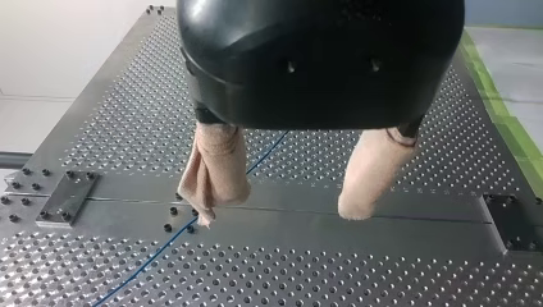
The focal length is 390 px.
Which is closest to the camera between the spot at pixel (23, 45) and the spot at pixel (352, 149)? The spot at pixel (352, 149)
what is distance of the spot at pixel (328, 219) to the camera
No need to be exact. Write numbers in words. Twenty-one inches
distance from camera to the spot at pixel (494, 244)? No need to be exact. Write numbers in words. Twenty inches
